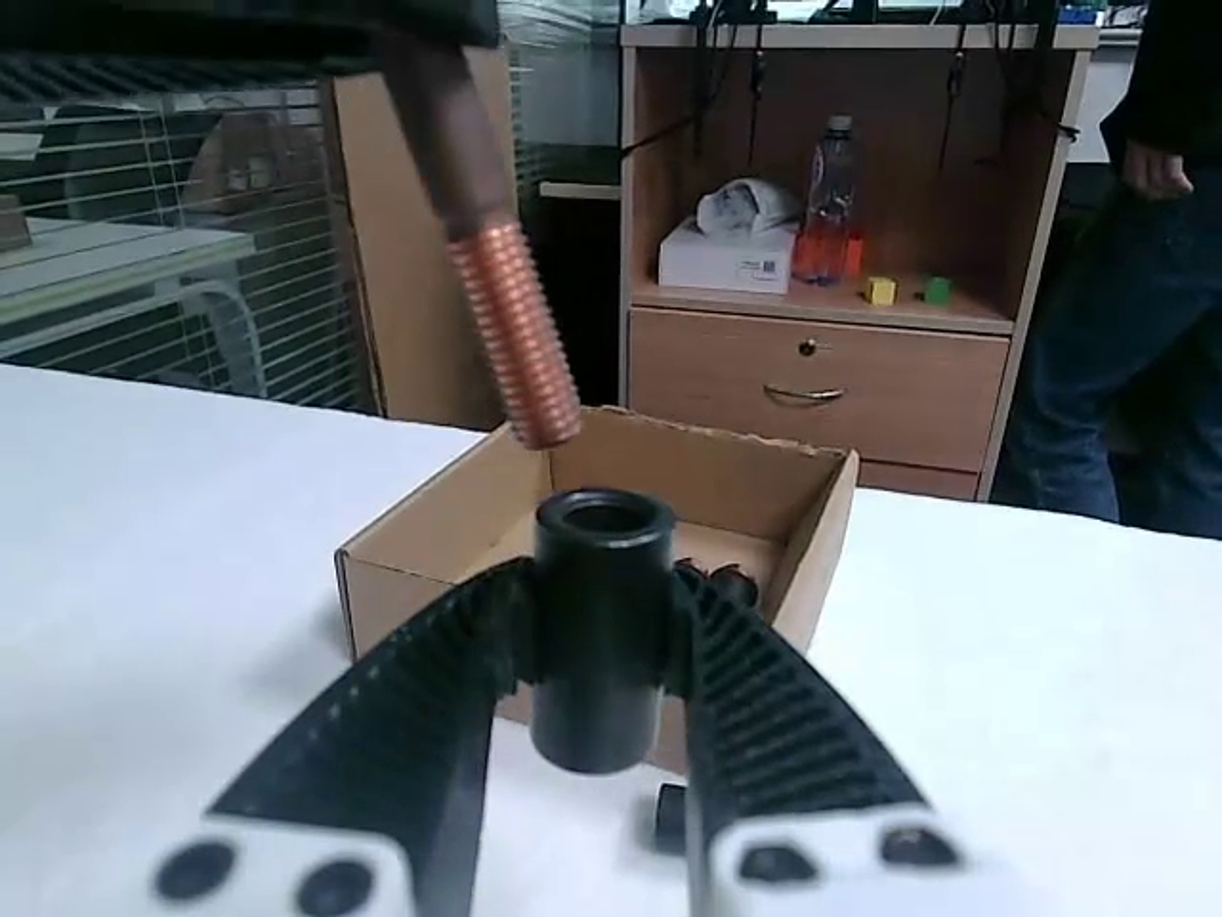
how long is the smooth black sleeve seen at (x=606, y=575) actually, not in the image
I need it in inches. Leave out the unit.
1.8
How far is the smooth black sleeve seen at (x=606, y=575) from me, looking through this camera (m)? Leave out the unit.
0.122
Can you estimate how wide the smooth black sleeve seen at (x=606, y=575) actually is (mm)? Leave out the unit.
20
